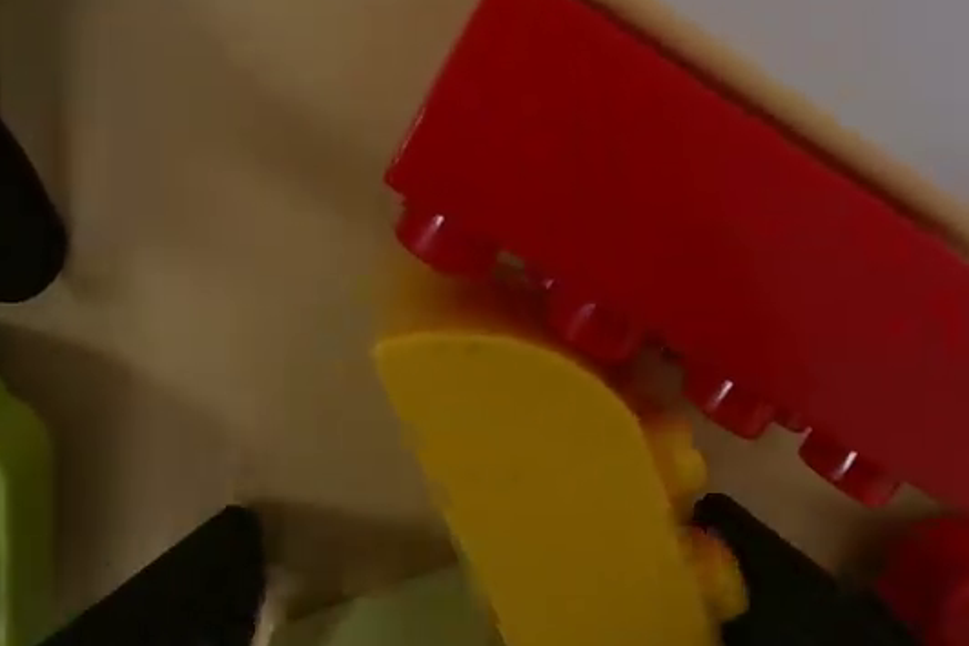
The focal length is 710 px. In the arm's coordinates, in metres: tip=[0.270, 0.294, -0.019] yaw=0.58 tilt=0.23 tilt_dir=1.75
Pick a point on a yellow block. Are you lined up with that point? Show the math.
Yellow block: pixel (580, 521)
Spot straight below the gripper: (478, 539)
Gap right in the picture: about 0.009 m
Gap up in the picture: about 0.016 m
Picture right, in the arm's axes = (cos(yaw), sin(yaw)) = (cos(0.58), sin(0.58)) = (0.836, 0.548)
Picture up, in the arm's axes = (-sin(yaw), cos(yaw)) = (-0.548, 0.836)
Move = gap right * picture right + gap up * picture up = 0.009 * (0.836, 0.548) + 0.016 * (-0.548, 0.836) = (-0.001, 0.018) m
Target = tip + move = (0.270, 0.294) + (-0.001, 0.018) = (0.269, 0.312) m
Length of the move = sqrt((-0.001)^2 + 0.018^2) = 0.018 m
Lined up (within 0.02 m)? 0.018 < 0.02, so yes
